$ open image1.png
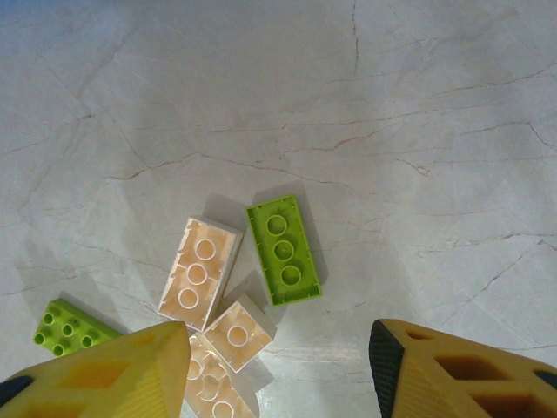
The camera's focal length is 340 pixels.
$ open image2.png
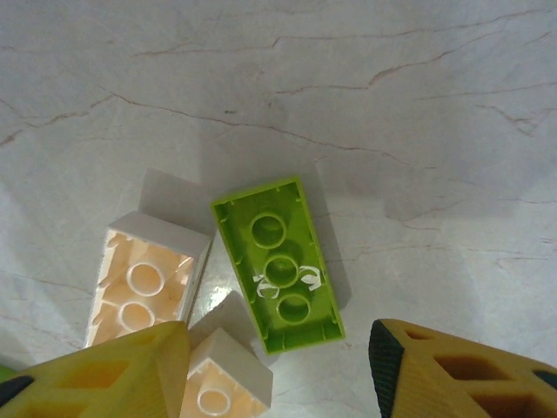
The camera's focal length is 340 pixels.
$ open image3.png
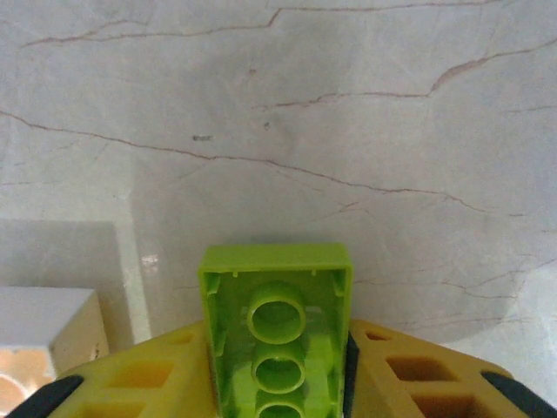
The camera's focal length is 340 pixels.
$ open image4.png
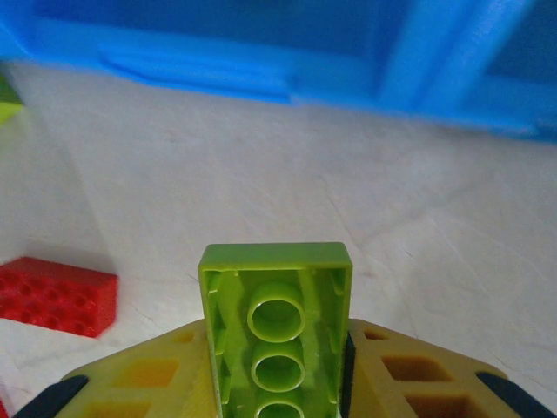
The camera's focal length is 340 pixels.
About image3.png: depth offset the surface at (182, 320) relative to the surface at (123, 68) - 0.9 inches
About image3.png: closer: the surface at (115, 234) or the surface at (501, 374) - The surface at (501, 374)
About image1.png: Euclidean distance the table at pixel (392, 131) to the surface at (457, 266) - 3.6 inches
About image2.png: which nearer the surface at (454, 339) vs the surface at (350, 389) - The surface at (454, 339)
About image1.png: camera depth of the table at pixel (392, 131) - 8.2 inches
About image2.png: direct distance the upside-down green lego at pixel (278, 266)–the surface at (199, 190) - 1.6 inches
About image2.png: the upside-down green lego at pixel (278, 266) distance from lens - 5.0 inches
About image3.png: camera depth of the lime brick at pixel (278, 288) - 3.0 inches
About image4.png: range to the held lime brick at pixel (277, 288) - 3.1 inches
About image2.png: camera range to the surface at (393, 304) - 5.4 inches
